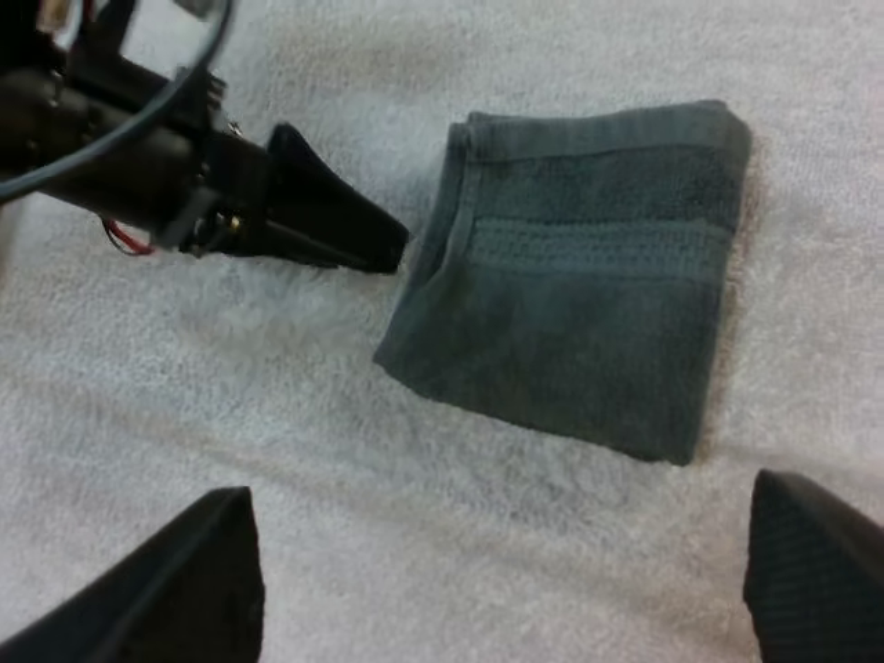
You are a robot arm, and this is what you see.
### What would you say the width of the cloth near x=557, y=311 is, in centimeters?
roughly 13.6 centimeters

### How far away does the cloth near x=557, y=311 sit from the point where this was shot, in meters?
roughly 0.354 meters

